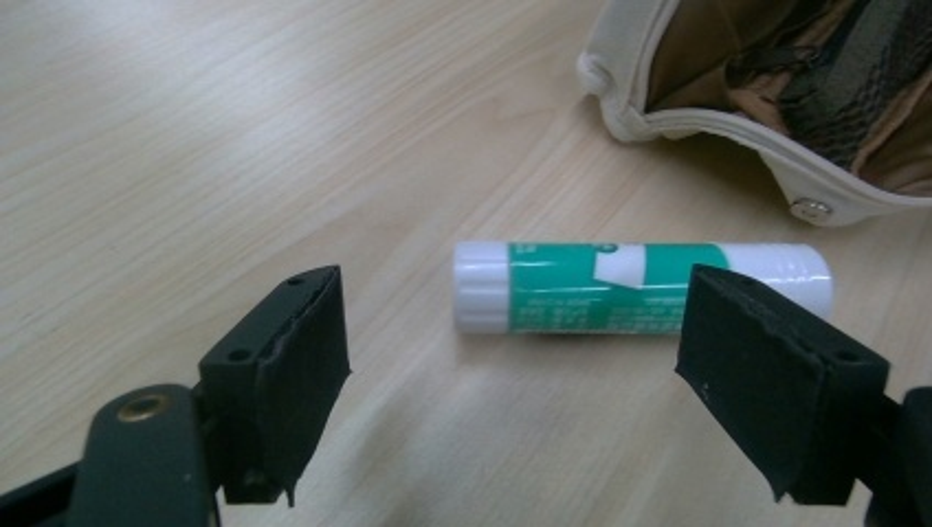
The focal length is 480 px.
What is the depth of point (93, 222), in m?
0.165
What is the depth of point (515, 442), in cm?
12.7
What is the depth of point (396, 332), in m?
0.143
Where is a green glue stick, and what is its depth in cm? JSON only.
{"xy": [535, 288], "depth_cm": 12.4}
